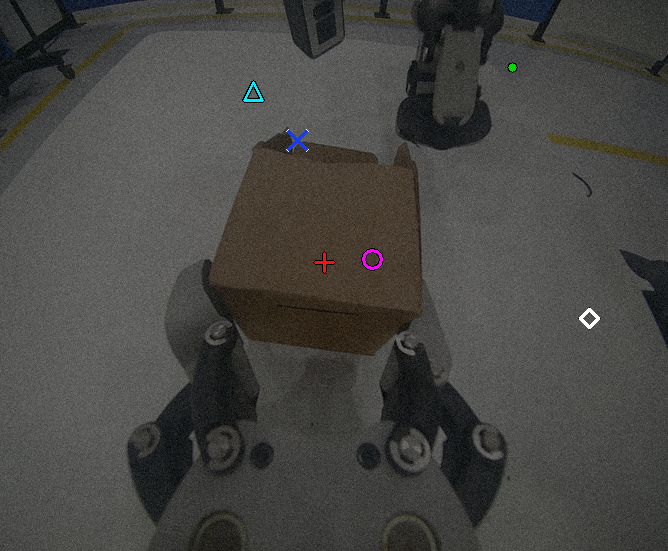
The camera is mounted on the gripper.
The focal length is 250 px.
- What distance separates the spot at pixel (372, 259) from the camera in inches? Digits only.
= 3.8
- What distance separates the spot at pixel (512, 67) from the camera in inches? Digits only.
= 67.9
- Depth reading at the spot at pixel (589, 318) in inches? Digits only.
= 7.1
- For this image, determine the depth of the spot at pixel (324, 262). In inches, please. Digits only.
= 3.7
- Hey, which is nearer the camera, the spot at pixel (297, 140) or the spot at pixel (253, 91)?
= spot at pixel (297, 140)
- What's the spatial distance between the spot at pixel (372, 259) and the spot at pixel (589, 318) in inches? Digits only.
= 8.4
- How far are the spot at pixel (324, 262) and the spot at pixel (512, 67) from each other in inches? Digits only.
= 106.6
